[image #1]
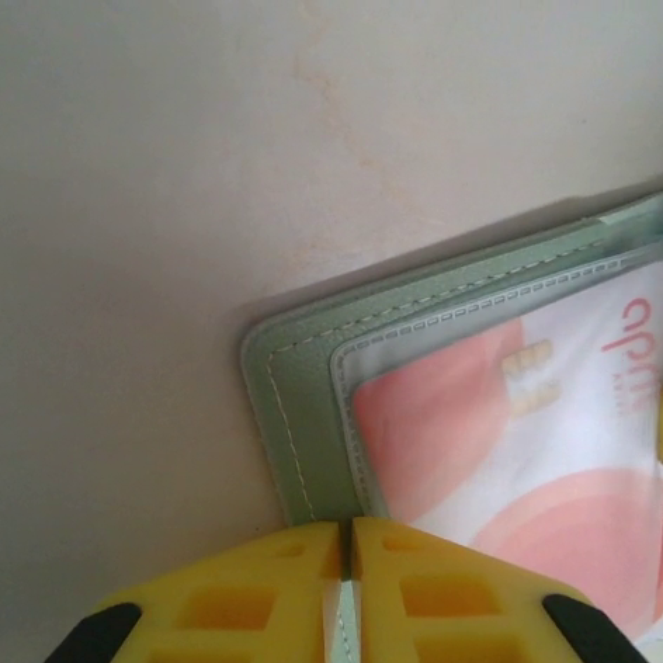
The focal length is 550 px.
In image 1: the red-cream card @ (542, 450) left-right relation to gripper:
right
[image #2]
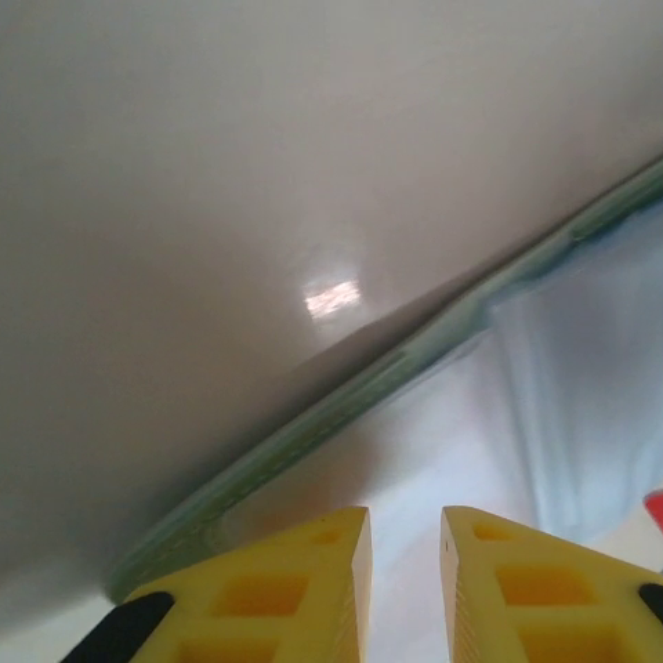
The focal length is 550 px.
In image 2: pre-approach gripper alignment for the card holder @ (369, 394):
left: 0.01 meters, up: 0.02 meters
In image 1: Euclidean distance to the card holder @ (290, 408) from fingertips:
0.03 meters
